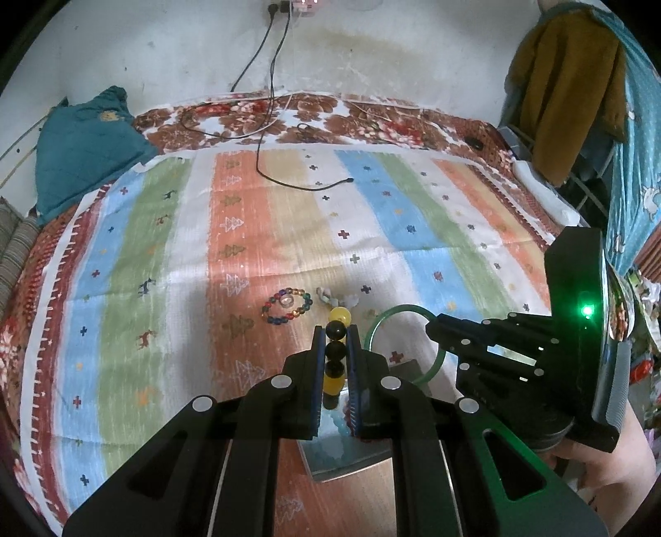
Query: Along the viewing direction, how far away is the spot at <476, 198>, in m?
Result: Around 0.637 metres.
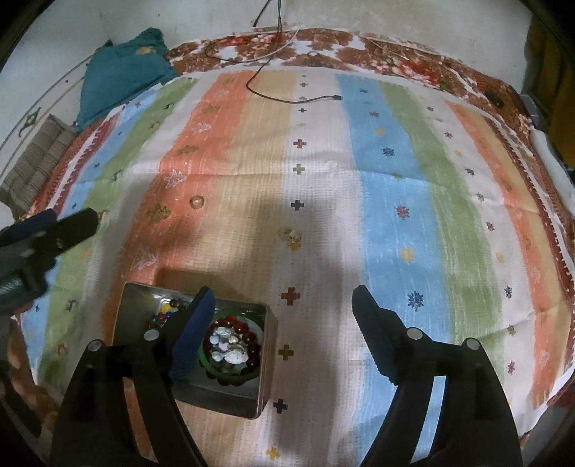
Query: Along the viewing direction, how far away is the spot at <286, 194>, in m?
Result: Around 0.277 metres.
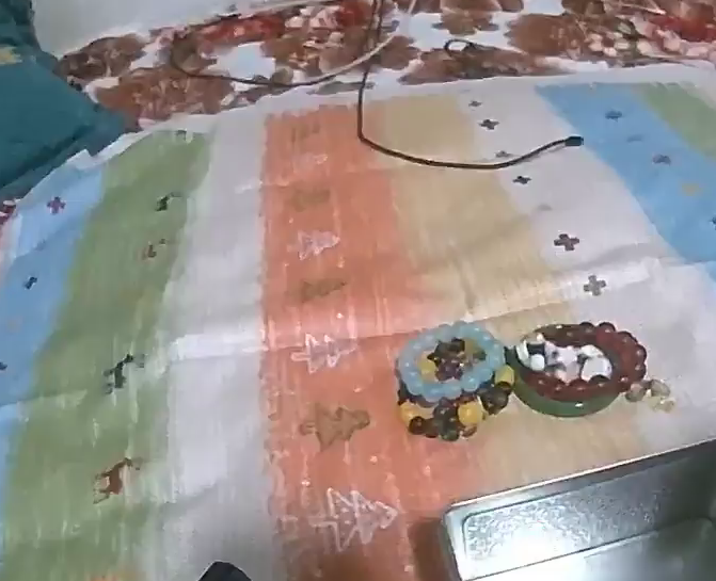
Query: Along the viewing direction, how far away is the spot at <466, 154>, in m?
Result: Around 0.611 metres.
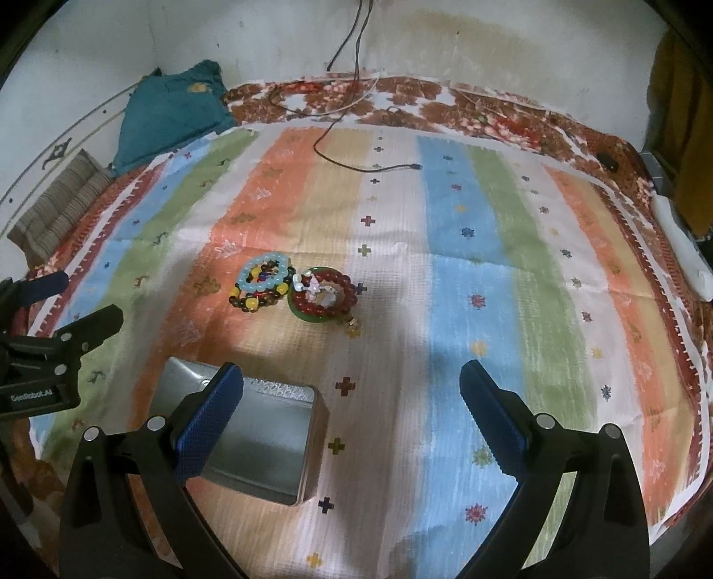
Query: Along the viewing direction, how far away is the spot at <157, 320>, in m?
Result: Around 0.273 metres.
